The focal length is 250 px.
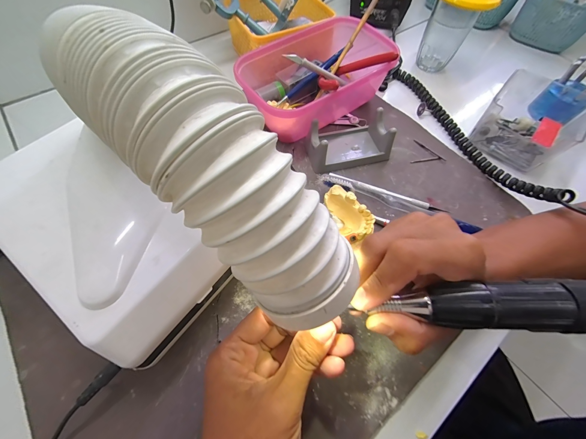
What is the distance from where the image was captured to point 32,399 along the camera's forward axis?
185mm

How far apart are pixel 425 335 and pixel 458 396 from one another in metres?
0.105

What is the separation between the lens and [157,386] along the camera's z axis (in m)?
0.192

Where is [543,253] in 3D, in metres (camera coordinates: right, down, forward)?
(0.207, 0.028, 0.207)

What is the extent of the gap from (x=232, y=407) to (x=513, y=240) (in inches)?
10.08

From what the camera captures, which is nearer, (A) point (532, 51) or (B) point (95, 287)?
(B) point (95, 287)

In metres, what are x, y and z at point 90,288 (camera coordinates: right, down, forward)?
(-0.127, 0.043, 0.156)

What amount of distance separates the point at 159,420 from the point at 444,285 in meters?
0.221

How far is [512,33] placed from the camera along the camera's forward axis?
465 mm

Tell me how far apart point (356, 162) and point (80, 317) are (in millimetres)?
290

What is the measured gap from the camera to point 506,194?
29.3 cm

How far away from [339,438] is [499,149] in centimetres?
36.2

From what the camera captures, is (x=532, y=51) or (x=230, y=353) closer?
(x=230, y=353)

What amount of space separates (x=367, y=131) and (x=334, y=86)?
8.3 cm

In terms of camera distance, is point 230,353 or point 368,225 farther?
point 368,225

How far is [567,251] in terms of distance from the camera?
0.205m

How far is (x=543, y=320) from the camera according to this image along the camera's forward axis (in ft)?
0.435

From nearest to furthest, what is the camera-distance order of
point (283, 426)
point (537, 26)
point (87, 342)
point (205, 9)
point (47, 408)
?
point (283, 426) < point (87, 342) < point (47, 408) < point (205, 9) < point (537, 26)

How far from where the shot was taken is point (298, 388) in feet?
0.456

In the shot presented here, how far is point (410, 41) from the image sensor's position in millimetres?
516

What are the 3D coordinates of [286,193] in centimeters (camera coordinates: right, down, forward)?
(-0.3, -1.1, 10.2)

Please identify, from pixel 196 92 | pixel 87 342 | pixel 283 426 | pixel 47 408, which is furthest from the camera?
pixel 47 408

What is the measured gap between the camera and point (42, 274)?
0.166m
